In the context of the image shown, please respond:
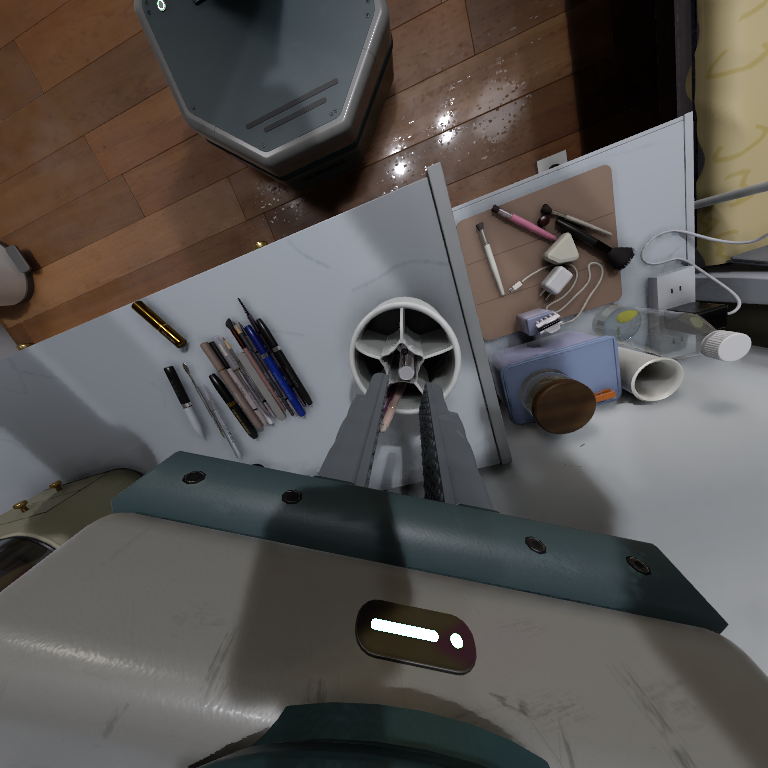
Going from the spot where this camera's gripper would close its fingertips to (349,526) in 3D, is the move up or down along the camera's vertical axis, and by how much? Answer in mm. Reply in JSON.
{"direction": "down", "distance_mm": 25}

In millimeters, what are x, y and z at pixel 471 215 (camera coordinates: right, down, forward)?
(149, -287, 495)

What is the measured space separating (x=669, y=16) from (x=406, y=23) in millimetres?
662

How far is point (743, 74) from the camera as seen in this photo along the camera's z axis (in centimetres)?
43.6

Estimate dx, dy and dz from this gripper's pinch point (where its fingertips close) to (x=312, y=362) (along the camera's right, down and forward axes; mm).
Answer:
(-112, -36, 187)

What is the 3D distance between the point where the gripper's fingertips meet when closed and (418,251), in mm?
209

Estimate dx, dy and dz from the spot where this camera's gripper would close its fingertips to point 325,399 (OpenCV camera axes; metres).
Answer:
(-0.097, 0.015, 0.204)

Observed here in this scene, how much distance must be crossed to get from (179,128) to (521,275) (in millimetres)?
1204

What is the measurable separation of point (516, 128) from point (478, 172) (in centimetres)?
14.9

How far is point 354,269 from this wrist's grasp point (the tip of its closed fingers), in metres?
0.210

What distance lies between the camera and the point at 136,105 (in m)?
0.943

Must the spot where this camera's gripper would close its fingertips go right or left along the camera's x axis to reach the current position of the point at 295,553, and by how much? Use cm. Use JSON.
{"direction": "left", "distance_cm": 3.2}

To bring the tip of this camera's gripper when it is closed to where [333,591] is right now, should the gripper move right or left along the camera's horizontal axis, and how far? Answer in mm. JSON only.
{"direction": "left", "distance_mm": 23}

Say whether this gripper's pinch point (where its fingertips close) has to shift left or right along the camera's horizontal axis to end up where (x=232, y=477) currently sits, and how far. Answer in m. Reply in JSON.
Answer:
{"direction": "left", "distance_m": 0.052}

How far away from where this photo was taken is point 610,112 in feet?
2.800

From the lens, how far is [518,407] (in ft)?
1.589

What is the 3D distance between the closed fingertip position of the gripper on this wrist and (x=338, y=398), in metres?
0.217

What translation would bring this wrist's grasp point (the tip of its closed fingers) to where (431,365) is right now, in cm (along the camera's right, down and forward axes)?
(4.6, -3.0, 16.2)

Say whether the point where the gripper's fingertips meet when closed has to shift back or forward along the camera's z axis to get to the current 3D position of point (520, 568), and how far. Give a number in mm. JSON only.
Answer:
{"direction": "back", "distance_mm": 146}

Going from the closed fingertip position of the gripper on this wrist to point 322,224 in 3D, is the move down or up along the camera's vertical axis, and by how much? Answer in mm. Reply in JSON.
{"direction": "up", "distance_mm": 192}
